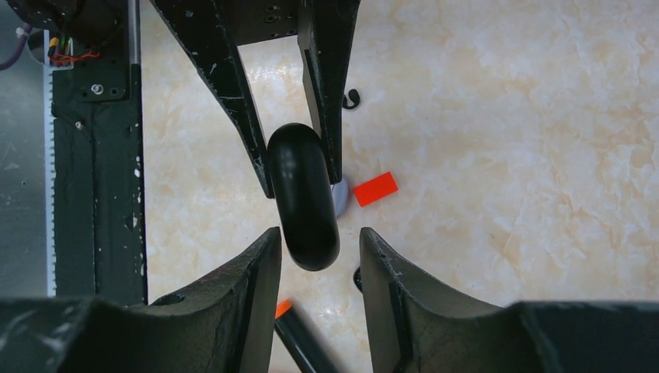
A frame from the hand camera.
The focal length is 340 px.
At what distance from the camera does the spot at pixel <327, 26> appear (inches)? 4.6 inches
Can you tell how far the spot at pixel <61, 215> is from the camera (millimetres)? 434 millimetres
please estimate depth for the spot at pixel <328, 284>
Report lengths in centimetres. 41.7 centimetres
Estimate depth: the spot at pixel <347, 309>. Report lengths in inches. 16.3 inches
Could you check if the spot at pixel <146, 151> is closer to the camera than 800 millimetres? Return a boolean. true
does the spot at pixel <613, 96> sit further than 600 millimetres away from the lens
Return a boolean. false
